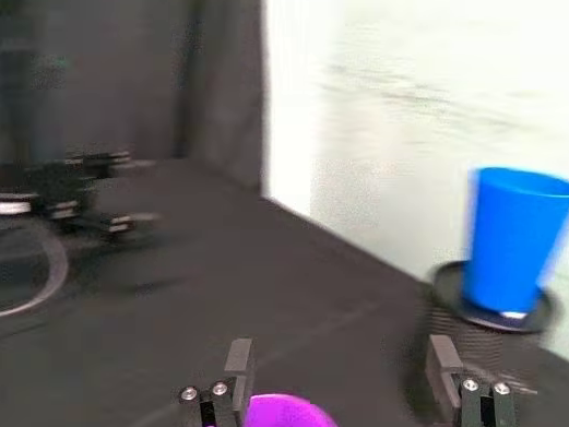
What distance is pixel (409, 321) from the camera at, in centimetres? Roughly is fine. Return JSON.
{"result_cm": 41}
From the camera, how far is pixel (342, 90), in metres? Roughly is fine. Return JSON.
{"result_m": 0.92}
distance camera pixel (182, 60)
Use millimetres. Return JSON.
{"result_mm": 833}
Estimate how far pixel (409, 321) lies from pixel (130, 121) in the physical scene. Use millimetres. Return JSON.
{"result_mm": 640}
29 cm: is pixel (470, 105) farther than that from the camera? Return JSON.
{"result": true}
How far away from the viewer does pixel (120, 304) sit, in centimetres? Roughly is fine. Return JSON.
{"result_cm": 42}
